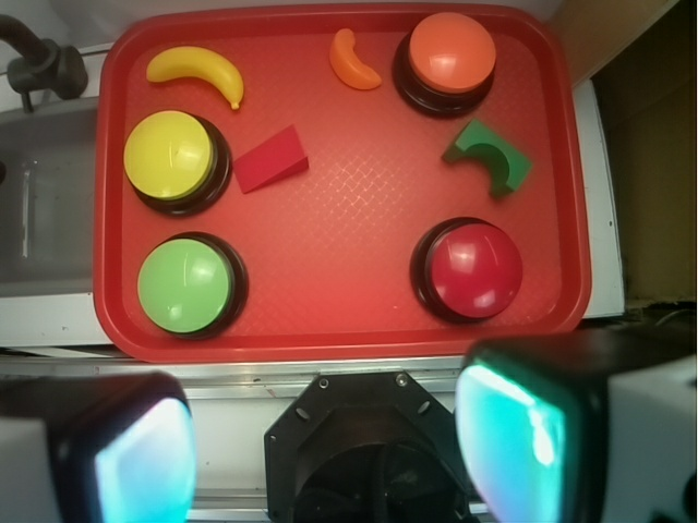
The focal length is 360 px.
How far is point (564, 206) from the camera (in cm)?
30.5
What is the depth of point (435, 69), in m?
0.285
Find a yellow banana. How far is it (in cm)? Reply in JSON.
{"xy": [199, 73], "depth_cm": 30.1}
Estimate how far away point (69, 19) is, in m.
0.295
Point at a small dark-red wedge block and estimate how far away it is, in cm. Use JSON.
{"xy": [271, 160], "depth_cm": 29.6}
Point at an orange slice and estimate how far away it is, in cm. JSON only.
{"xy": [354, 60], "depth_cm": 30.5}
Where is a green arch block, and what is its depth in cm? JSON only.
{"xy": [491, 156], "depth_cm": 29.6}
